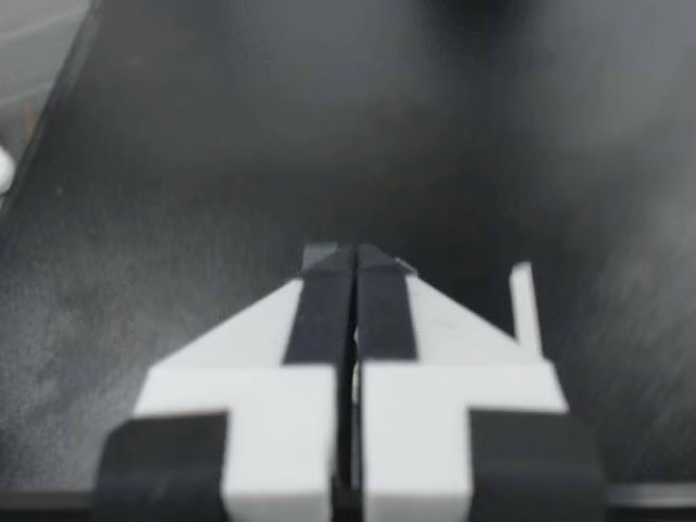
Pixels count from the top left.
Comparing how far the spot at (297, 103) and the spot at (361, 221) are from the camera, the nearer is the spot at (361, 221).
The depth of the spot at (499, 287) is 0.35 meters.
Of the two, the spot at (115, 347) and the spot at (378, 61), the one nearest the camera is the spot at (115, 347).
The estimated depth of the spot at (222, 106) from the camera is 0.47 meters.
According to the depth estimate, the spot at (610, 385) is 0.31 meters from the camera.
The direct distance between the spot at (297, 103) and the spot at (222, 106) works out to 0.05 meters.
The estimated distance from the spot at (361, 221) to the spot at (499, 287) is 0.09 meters.
